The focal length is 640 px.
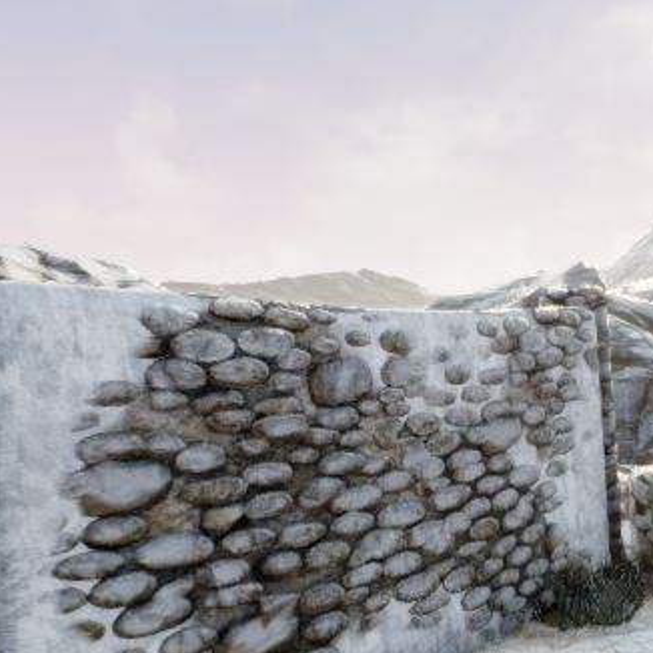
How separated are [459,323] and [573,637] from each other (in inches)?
116

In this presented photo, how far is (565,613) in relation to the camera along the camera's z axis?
5.46 meters

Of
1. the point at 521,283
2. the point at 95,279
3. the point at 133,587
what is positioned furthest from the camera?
the point at 521,283

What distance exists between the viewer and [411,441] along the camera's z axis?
507cm

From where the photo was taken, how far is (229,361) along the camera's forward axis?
14.4 ft

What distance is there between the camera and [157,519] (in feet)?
13.1

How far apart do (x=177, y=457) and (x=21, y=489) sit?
0.82 meters

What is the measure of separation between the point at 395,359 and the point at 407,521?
4.26 feet

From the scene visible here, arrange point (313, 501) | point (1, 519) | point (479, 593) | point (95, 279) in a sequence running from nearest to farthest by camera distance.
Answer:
point (1, 519), point (313, 501), point (479, 593), point (95, 279)

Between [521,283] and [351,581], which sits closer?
[351,581]

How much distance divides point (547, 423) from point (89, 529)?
4.10m

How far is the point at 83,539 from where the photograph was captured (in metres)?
3.79

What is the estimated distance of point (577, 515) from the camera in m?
6.07

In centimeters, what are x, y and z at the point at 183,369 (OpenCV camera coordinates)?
(-85, 30, 421)

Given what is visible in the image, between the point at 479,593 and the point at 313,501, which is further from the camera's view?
the point at 479,593

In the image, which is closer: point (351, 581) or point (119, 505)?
point (119, 505)

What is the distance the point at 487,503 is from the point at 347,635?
1.70m

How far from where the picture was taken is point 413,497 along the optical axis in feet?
16.5

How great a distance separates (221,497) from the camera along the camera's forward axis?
4.22 m

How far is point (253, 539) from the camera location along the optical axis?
14.1ft

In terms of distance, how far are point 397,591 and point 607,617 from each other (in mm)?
2104

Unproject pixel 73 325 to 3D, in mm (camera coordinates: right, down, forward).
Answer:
(-1371, 25, 3921)

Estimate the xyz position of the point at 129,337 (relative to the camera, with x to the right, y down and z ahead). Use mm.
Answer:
(-1121, 95, 4070)
